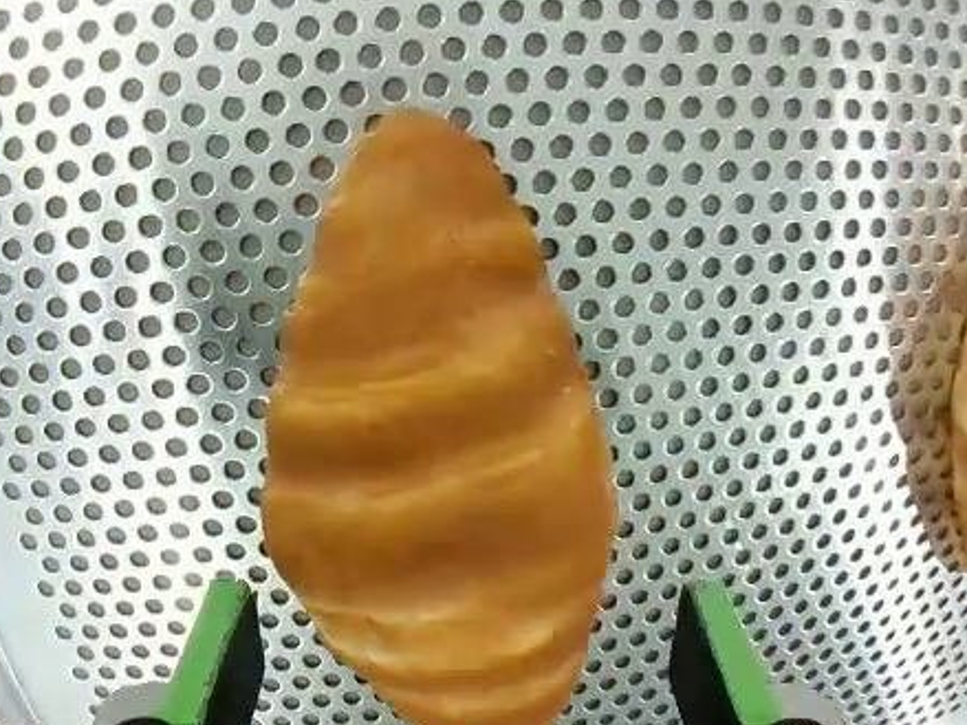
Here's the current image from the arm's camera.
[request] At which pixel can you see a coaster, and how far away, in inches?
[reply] No coaster in this image
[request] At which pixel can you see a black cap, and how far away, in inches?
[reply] Not in view
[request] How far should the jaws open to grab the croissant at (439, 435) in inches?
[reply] Approx. 2.5 inches
